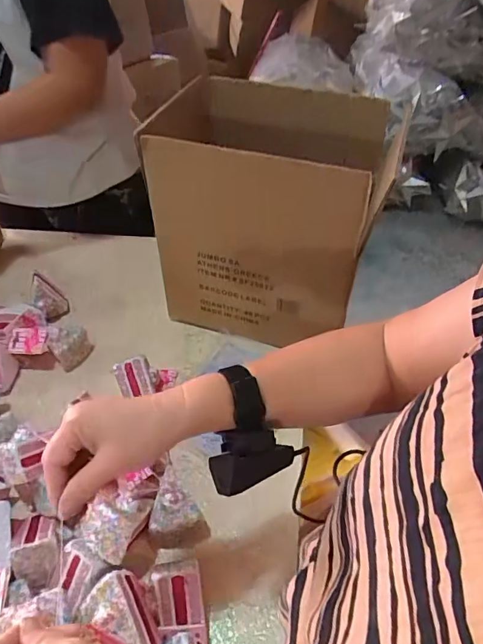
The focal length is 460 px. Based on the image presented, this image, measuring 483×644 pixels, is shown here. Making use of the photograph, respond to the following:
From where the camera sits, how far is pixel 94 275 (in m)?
1.036

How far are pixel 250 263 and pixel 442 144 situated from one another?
6.775ft

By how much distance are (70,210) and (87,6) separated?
0.431 metres

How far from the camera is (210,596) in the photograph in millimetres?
552

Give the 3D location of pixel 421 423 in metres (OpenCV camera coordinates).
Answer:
(0.103, 0.058, 0.262)

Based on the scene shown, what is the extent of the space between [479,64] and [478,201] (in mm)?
633

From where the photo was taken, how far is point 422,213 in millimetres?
2337

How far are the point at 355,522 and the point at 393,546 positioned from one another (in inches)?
2.78

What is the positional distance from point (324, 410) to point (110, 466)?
0.603ft

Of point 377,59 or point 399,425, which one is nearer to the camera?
point 399,425

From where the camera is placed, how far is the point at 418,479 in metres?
0.246

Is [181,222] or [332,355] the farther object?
[181,222]

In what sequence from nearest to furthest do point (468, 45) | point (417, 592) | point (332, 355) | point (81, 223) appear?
point (417, 592), point (332, 355), point (81, 223), point (468, 45)

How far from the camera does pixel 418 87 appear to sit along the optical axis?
2.223 metres

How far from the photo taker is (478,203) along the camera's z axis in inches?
93.14

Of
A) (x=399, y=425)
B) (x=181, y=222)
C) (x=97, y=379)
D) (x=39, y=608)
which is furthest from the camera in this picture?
(x=97, y=379)

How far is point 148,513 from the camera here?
0.566 metres

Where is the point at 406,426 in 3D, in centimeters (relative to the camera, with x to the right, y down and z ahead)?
(9.8, 6.2, 27.3)

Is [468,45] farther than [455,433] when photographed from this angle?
Yes

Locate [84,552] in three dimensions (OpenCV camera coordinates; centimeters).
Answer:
(-17.9, 26.3, 52.6)

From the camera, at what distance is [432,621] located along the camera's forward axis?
0.666 ft

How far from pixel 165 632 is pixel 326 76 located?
2648 mm

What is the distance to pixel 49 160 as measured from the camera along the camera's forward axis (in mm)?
917
